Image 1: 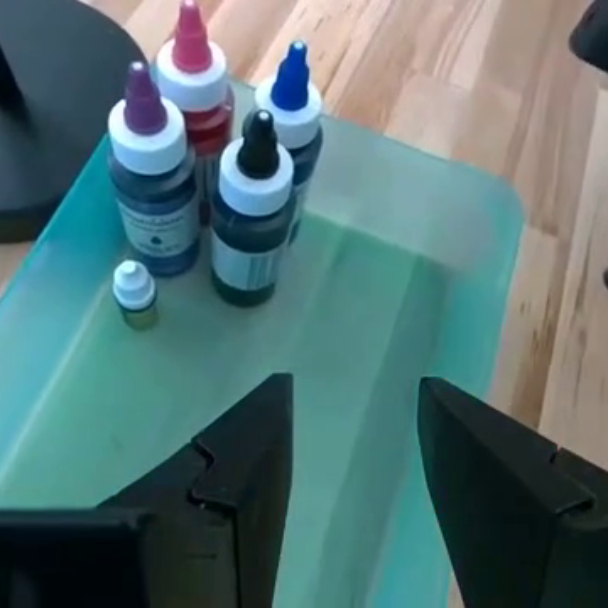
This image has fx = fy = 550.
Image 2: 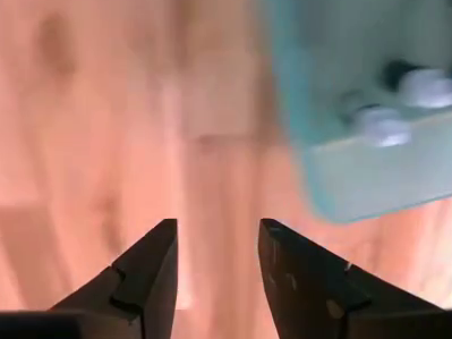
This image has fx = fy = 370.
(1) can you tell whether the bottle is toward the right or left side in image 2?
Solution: right
